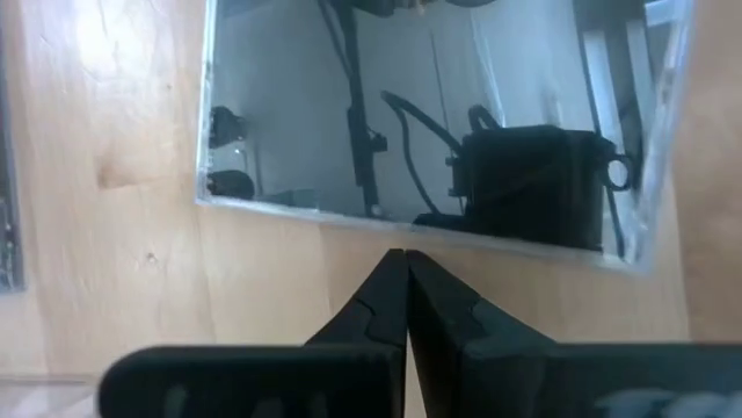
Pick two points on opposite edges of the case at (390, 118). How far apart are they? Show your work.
Real span ≈ 13.4 cm
Opposite edges: (200, 106), (672, 136)
Apparent span = √((672 - 200)² + (136 - 106)²) = 473 px
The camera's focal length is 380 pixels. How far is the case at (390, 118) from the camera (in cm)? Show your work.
Distance from the camera = focal length × real span / apparent span = 380 × 13.4 / 473 = 10.8 cm
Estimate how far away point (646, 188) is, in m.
0.090
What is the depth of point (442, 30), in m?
0.104
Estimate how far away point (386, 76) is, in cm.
10.9
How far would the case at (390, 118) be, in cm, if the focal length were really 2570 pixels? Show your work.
Distance from the camera = focal length × real span / apparent span = 2570 × 13.4 / 473 = 72.8 cm
